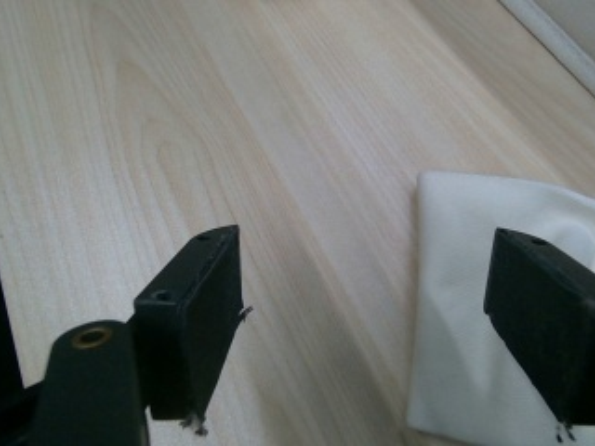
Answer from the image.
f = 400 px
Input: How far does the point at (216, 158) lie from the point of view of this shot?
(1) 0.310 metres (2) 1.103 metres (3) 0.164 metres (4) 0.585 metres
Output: (3)
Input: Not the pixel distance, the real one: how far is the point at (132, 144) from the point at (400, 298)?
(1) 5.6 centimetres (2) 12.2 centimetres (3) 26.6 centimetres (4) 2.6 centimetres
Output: (2)
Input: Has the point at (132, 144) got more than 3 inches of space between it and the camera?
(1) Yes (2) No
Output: (1)
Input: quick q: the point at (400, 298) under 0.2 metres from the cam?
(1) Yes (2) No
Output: (1)
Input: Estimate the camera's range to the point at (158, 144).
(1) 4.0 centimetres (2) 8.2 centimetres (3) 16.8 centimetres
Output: (3)
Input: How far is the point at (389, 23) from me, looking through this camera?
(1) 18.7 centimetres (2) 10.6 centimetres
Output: (1)
